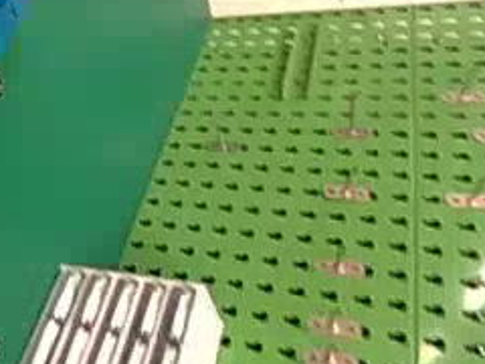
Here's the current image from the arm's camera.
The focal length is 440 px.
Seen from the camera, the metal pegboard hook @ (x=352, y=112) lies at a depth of 876 mm.
